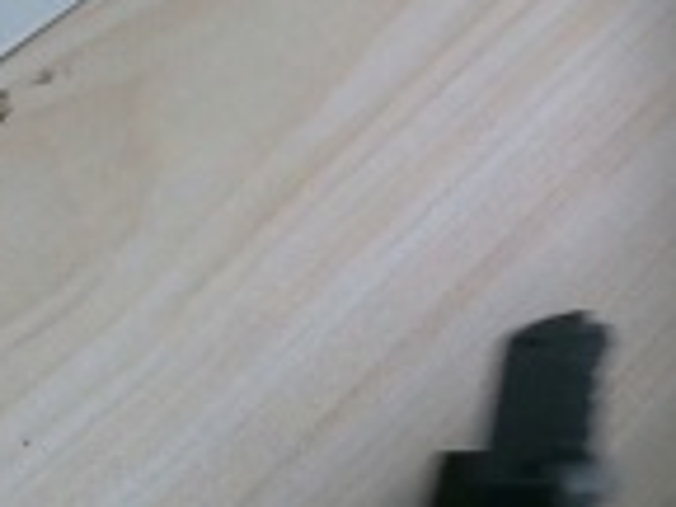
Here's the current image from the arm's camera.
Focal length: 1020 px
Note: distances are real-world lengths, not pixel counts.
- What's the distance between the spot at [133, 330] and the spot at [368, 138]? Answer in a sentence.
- The estimated distance from the spot at [368, 138] to the spot at [133, 330] is 0.042 m.
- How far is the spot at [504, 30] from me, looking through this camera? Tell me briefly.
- The depth of the spot at [504, 30] is 0.162 m.
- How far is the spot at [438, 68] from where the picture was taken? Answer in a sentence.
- The range from the camera to the spot at [438, 68] is 0.160 m.
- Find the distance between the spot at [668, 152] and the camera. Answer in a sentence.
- The photo places the spot at [668, 152] at a depth of 0.145 m.
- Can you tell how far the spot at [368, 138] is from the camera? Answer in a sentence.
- The distance from the camera to the spot at [368, 138] is 0.155 m.
